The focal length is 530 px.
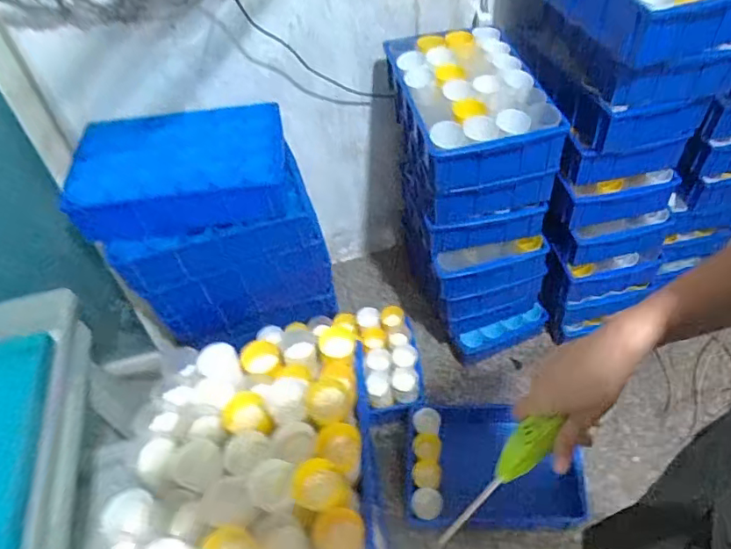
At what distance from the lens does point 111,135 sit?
1182mm

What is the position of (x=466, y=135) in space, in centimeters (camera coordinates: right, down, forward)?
(18.1, -24.7, 90.9)

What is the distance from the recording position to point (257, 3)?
1.08 metres

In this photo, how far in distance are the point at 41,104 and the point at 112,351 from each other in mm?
626

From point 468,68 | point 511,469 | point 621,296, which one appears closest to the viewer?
point 511,469

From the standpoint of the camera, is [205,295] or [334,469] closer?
[334,469]

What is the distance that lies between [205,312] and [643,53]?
1.07 meters

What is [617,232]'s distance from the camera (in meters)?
1.17

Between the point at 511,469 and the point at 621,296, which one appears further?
the point at 621,296

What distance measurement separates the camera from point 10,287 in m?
1.39

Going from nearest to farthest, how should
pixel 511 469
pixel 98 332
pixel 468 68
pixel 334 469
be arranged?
pixel 511 469
pixel 334 469
pixel 468 68
pixel 98 332

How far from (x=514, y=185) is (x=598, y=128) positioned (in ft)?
0.69

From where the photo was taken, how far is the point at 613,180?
1.10 meters

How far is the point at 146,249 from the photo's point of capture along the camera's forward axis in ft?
3.77

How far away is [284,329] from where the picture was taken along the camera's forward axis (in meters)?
1.37

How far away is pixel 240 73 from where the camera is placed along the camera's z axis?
1224mm

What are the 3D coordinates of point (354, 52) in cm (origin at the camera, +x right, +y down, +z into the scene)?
(-2.0, -49.0, 115.9)

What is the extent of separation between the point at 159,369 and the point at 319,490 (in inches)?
34.77

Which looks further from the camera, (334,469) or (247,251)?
(247,251)

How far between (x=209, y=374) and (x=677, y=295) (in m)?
0.76

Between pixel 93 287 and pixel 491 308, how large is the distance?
989 millimetres

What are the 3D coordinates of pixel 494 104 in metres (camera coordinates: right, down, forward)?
(0.244, -0.321, 0.952)

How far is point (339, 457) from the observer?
0.84 meters
